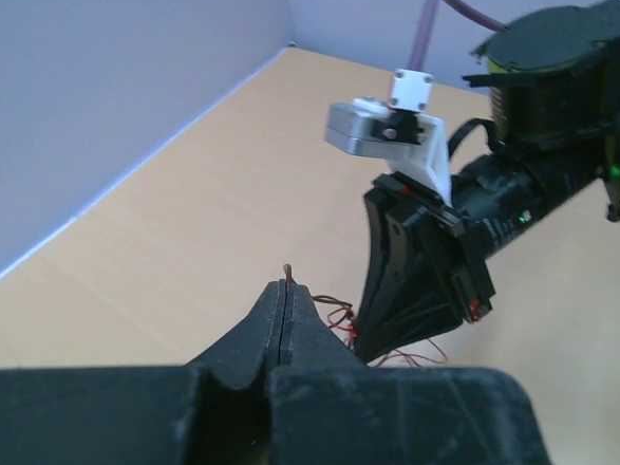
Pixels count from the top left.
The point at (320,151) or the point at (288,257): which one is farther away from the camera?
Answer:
The point at (320,151).
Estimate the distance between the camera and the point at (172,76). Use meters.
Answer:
0.644 meters.
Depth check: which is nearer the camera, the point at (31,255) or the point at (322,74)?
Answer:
The point at (31,255).
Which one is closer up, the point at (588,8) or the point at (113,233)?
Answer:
The point at (588,8).
